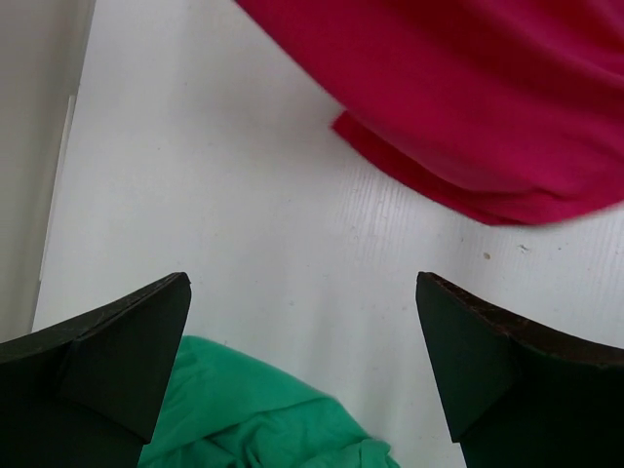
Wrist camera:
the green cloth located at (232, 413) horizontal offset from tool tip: 0.070 m to the left.
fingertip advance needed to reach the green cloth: 0.014 m.
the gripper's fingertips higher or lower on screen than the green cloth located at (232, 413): Higher.
